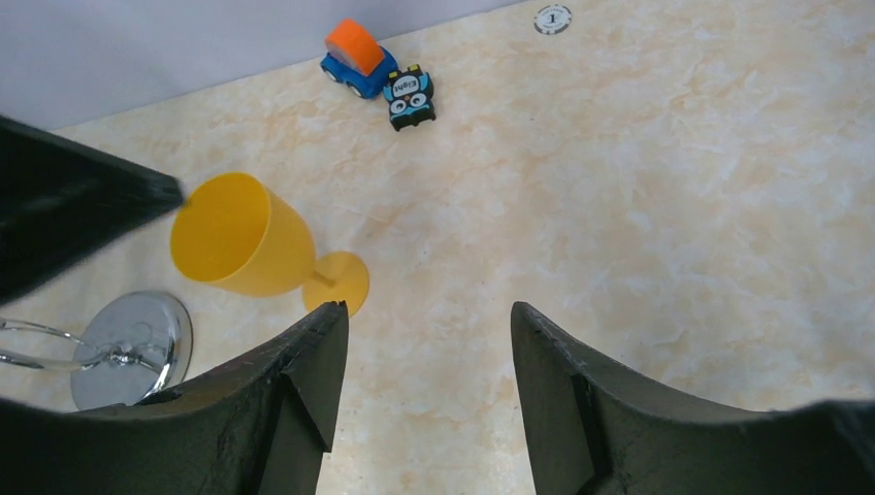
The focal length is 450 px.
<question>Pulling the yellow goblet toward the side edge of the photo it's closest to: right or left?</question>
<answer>left</answer>
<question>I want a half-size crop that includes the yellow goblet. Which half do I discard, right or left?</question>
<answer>right</answer>
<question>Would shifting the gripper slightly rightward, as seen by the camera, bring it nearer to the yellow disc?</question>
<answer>no</answer>
